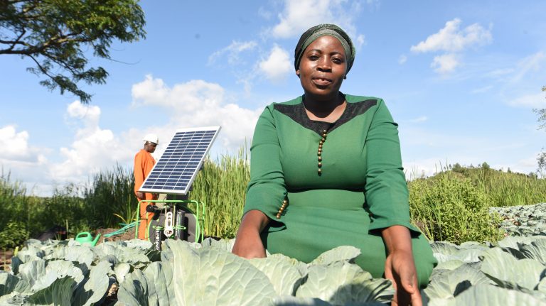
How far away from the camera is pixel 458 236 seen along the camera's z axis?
4859mm

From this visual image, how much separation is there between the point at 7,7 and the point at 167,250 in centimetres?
1112

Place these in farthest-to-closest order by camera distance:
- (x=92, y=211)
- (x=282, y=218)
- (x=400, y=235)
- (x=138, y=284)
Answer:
(x=92, y=211) > (x=282, y=218) > (x=400, y=235) > (x=138, y=284)

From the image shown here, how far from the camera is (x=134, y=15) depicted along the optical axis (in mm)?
11172

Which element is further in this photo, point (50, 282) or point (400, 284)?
point (50, 282)

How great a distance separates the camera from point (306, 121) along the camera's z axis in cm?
180

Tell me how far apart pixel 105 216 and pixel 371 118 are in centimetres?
860

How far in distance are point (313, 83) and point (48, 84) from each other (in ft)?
44.2

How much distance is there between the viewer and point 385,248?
137cm

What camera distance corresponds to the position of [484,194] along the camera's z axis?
5.35 meters

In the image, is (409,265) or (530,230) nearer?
(409,265)

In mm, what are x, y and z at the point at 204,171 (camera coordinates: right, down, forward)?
(-1383, 373, 7641)

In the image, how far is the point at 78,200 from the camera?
934cm

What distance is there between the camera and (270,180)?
5.33 ft

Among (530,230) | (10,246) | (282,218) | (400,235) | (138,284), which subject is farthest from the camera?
(10,246)

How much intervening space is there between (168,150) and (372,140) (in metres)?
4.68

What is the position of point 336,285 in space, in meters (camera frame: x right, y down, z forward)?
(0.14, 0.29, 0.81)

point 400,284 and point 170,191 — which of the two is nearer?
point 400,284

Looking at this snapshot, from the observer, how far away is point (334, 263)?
884 mm

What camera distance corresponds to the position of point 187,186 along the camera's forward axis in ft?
14.1

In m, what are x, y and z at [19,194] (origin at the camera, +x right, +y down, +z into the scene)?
(-5.84, 0.95, 8.74)

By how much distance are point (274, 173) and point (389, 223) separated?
1.75ft

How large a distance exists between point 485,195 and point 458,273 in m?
4.90
